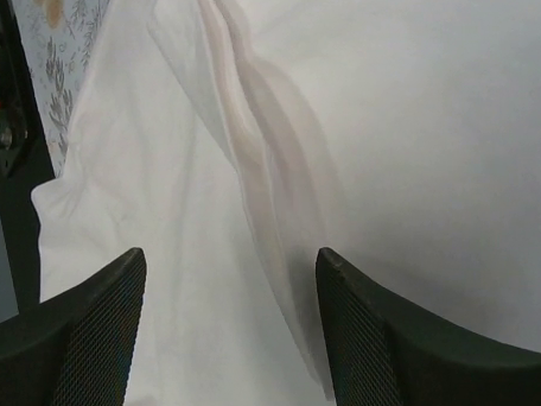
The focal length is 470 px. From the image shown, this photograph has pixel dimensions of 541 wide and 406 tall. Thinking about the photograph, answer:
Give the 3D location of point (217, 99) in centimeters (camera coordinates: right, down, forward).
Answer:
(-2.1, -4.2, 18.6)

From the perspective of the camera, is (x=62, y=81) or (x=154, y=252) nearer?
(x=154, y=252)

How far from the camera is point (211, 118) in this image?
200mm

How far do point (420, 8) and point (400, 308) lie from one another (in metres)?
0.095

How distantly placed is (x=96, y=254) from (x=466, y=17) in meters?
0.239

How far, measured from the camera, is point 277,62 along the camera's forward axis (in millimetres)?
183

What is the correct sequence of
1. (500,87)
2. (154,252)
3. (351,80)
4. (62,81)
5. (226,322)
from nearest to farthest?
(500,87) → (351,80) → (226,322) → (154,252) → (62,81)

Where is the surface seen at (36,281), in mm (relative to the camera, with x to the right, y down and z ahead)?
(-186, 63, 356)

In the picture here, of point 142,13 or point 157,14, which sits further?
point 142,13

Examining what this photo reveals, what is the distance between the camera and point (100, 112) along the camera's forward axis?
0.281m

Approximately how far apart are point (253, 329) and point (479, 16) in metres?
0.138

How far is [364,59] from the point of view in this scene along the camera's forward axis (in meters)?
0.158

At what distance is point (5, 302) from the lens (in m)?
0.408

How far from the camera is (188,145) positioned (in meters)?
0.222

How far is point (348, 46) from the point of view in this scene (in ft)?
0.531

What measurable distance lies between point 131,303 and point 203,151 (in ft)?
0.340

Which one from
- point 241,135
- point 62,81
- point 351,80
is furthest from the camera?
point 62,81

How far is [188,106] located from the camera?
8.72 inches

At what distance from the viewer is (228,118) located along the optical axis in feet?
0.602

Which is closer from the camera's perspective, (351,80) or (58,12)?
(351,80)

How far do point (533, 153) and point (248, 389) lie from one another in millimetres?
140

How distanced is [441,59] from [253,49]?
0.259 feet

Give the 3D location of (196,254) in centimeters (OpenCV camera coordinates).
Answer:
(-3.5, 2.4, 21.9)
